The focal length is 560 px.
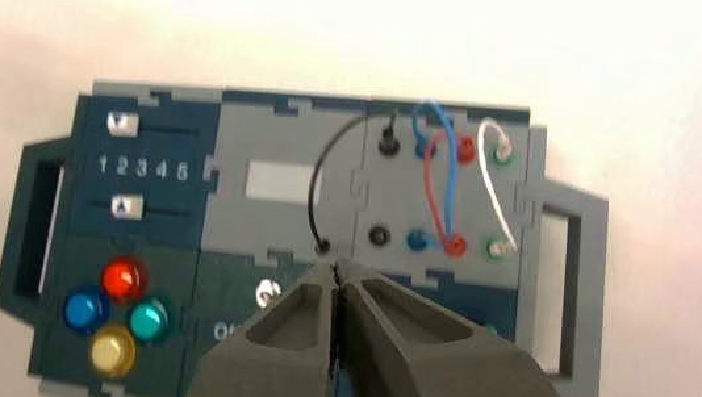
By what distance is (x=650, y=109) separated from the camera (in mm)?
428

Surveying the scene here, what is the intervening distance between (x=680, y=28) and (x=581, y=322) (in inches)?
9.89

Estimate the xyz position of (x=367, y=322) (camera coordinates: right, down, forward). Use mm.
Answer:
(3, 23, 105)

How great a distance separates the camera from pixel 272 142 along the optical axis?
36.5 cm

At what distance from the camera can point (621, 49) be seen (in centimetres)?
43.5

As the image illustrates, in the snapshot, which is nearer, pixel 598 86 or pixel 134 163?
pixel 134 163

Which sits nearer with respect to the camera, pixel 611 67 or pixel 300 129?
pixel 300 129

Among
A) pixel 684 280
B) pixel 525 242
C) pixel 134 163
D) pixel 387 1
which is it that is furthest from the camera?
pixel 387 1

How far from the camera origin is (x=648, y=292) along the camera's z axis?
0.411 m

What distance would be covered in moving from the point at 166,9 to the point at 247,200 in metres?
0.229

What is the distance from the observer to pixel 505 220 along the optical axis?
0.344 metres

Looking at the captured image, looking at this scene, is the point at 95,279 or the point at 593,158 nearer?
the point at 95,279

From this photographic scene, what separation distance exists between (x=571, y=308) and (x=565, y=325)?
0.038ft

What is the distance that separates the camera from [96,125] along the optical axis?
0.379 meters

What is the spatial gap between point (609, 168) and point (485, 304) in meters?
0.163

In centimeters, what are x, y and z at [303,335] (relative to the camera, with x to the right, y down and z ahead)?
(-0.8, 2.2, 9.2)

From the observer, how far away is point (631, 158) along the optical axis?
1.393ft

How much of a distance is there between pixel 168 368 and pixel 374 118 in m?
0.207

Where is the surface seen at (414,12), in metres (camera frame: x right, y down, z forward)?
(0.051, -0.152, 0.456)

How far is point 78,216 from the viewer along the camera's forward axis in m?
0.372

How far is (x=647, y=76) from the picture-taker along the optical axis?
43.1 centimetres

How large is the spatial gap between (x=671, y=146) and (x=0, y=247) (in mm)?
548

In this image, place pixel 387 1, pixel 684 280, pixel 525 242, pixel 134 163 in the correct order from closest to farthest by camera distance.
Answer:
pixel 525 242 < pixel 134 163 < pixel 684 280 < pixel 387 1
